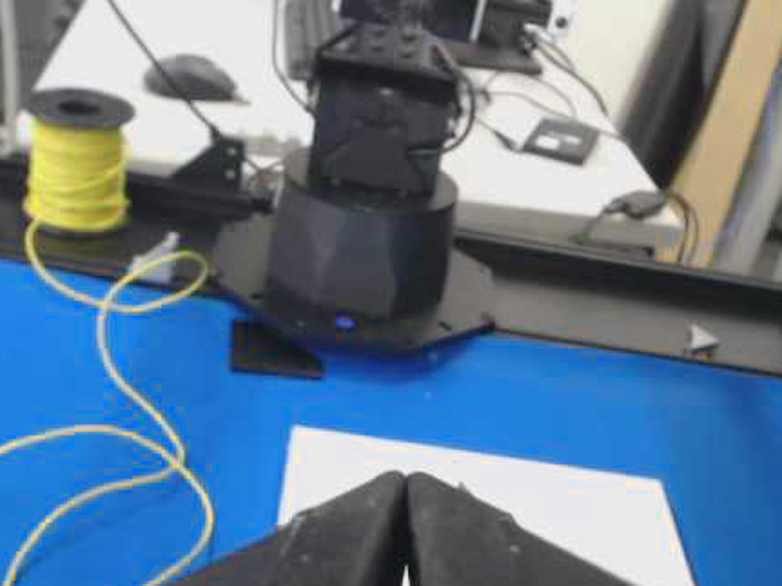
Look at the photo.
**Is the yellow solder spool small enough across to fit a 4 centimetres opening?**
nope

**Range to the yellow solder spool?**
The camera depth at the yellow solder spool is 78.8 centimetres.

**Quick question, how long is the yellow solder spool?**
Measured along its longest side, the yellow solder spool is about 9.9 centimetres.

